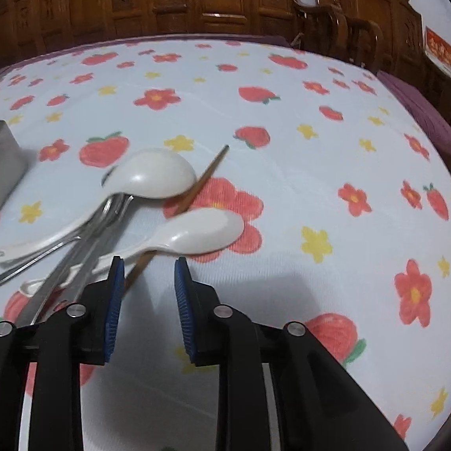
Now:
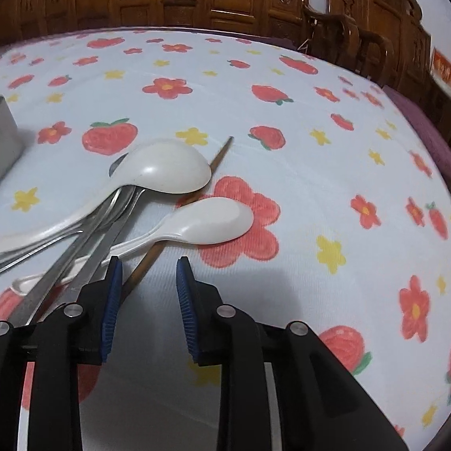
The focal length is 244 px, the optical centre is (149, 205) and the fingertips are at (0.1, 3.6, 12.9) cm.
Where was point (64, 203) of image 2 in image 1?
[64, 213]
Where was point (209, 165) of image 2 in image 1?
[193, 169]
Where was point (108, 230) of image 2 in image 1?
[102, 235]
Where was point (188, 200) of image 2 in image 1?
[176, 206]
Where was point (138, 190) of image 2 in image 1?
[127, 197]
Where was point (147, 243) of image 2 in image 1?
[137, 252]
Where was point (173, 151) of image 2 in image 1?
[159, 158]
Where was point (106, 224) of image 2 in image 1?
[100, 229]
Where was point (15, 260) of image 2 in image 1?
[23, 266]
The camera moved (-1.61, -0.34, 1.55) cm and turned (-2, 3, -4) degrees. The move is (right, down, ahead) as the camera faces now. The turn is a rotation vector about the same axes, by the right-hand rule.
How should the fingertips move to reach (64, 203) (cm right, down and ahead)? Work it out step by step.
In image 1: (64, 213)
Lens distortion: small
Without the rotation = (64, 213) rotated by (2, -3, 4) degrees = (49, 198)
Shift in x = 49 - 64 = -15 px
Pixels from centre = 49 - 149 = -100 px
Depth = (focal length × move right - pixels from centre × move ahead) / shift = (244 × (-1.61) - (-100) × 1.55) / (-15) = (-392.84 - (-155)) / (-15) = -237.84 / (-15) = 15.9 cm
Right of the camera ≈ -5.8 cm
Down from the camera ≈ -0.1 cm
From the fingertips = (right, down, depth) - fingertips = (-5.8, -0.1, 15.9) - (0.1, 3.6, 12.9) = (-5.9, -3.7, 3.0) cm
If I closed now, would that point be between the fingertips? no
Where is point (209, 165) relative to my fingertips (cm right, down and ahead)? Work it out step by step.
In image 1: (193, 169)
Lens distortion: small
Without the rotation = (193, 169) rotated by (2, -3, 4) degrees = (183, 163)
Shift in x = 183 - 209 = -26 px
Pixels from centre = 183 - 149 = 34 px
Depth = (focal length × move right - pixels from centre × move ahead) / shift = (244 × (-1.61) - 34 × 1.55) / (-26) = (-392.84 - 52.7) / (-26) = -445.54 / (-26) = 17.1 cm
Right of the camera ≈ 4.4 cm
Down from the camera ≈ -2.9 cm
From the fingertips = (right, down, depth) - fingertips = (4.4, -2.9, 17.1) - (0.1, 3.6, 12.9) = (4.3, -6.5, 4.2) cm
If I closed now, would that point be between the fingertips? no
